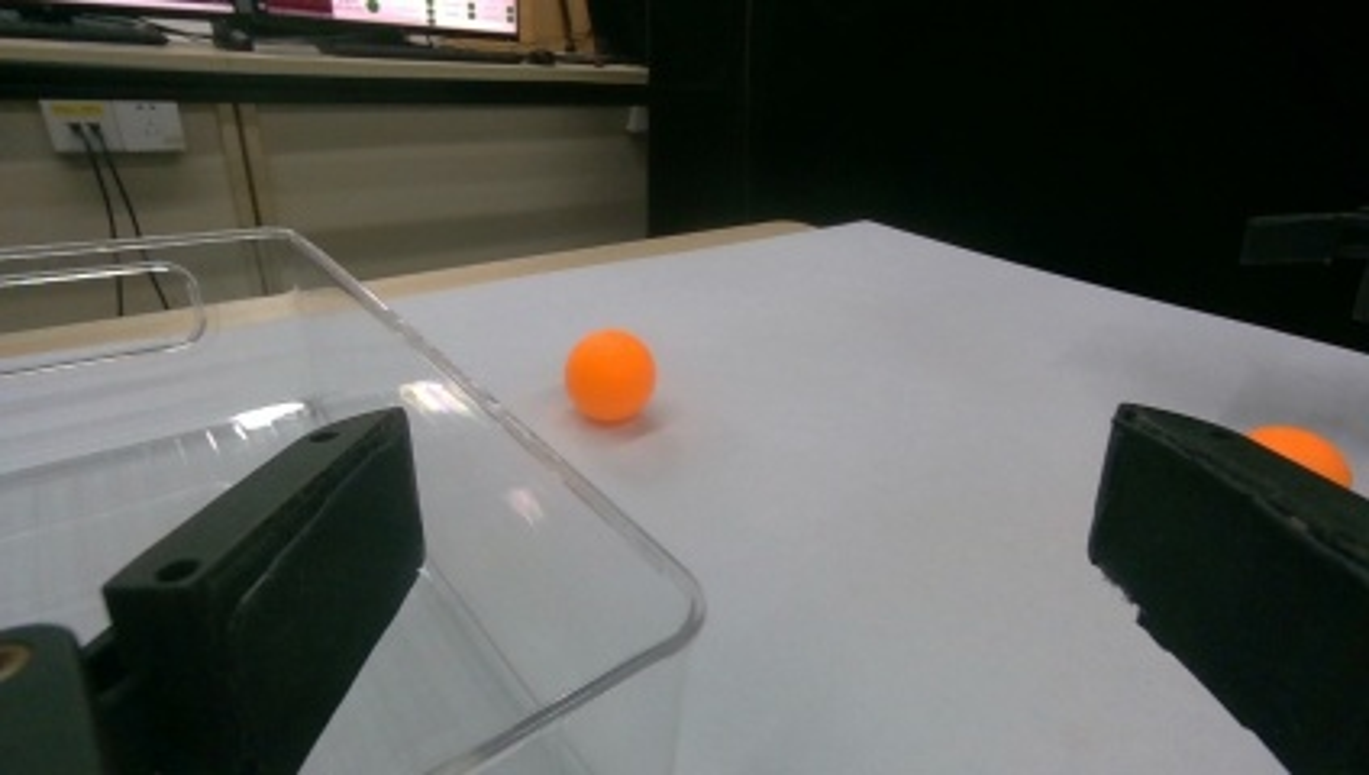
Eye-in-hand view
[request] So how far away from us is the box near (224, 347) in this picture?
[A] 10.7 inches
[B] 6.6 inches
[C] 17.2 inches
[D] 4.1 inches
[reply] A
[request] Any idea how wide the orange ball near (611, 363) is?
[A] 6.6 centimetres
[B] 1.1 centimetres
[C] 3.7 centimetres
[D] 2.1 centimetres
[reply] C
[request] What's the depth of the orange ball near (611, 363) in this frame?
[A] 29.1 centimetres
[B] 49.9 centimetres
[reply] A
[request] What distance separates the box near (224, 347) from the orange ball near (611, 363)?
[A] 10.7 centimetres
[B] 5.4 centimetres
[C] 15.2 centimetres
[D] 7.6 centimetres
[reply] C
